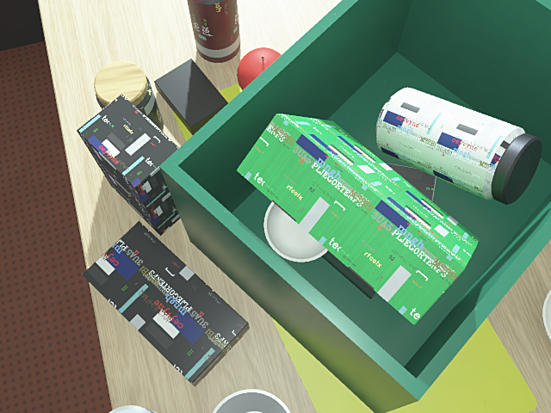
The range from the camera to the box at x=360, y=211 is 20 in.
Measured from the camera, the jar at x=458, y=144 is 24 in away.
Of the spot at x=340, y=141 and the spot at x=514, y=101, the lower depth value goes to the spot at x=340, y=141.
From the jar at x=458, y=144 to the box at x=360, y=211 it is 6 in.
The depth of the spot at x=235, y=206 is 31 in.
